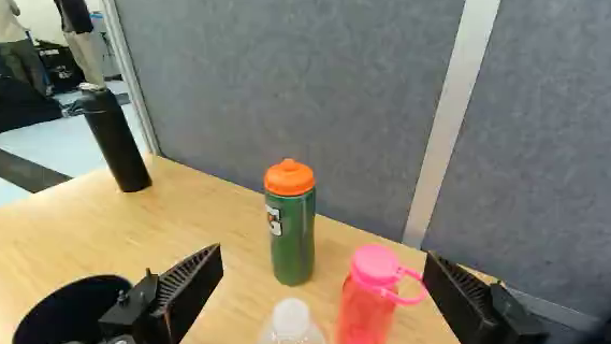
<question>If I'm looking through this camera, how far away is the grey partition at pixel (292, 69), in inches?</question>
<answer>19.9 in</answer>
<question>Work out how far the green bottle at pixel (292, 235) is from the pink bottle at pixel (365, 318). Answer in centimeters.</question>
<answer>15.1 cm</answer>
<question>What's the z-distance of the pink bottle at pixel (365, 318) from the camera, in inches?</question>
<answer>11.5 in</answer>
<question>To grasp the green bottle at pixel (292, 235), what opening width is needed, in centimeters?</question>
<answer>6.7 cm</answer>
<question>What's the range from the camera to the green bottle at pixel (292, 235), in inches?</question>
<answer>14.9 in</answer>
